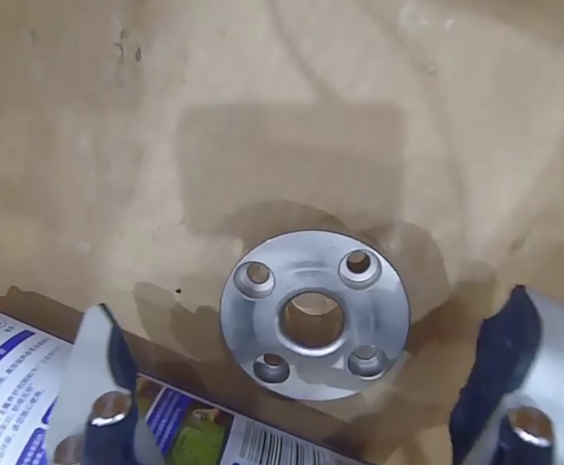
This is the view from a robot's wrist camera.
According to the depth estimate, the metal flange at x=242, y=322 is 12.2 centimetres from the camera.
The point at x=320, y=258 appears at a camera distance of 10.8 centimetres.
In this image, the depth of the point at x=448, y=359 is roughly 13.9 centimetres.
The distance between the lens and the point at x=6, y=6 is 12.6 centimetres.
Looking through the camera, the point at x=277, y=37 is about 12.0 centimetres away.
